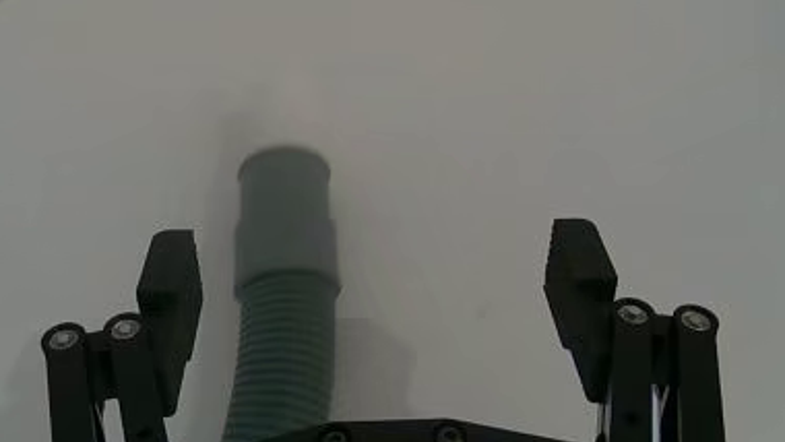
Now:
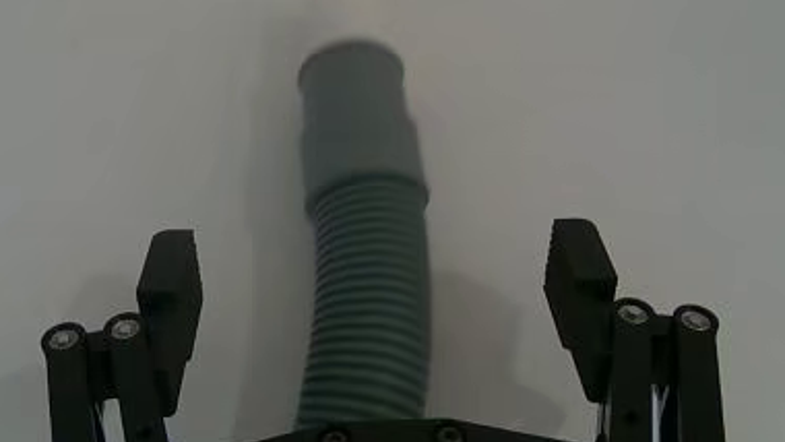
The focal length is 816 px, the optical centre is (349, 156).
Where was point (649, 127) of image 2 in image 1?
[559, 216]
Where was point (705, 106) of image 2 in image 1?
[614, 194]
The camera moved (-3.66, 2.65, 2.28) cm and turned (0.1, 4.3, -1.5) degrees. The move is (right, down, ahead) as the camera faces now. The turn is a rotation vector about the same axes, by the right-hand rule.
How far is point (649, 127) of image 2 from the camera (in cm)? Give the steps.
Same point in image 1: (559, 216)
Lens distortion: small
Without the rotation = (559, 216) rotated by (-0.1, -4.3, 1.5) degrees = (493, 221)
Disparity in x = 493 - 649 = -156 px
Pixels from centre = 493 - 349 = 144 px
Depth = (focal length · move right - pixels from centre · move ahead) / disparity = (816 · (-3.66) - 144 · 2.28) / (-156) = (-2986.56 - 328.32) / (-156) = -3314.88 / (-156) = 21.2 cm
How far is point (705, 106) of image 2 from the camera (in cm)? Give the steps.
Same point in image 1: (614, 194)
Lens distortion: small
Without the rotation = (614, 194) rotated by (-0.1, -4.3, 1.5) degrees = (547, 201)
Disparity in x = 547 - 705 = -158 px
Pixels from centre = 547 - 349 = 198 px
Depth = (focal length · move right - pixels from centre · move ahead) / disparity = (816 · (-3.66) - 198 · 2.28) / (-158) = (-2986.56 - 451.44) / (-158) = -3438 / (-158) = 21.8 cm
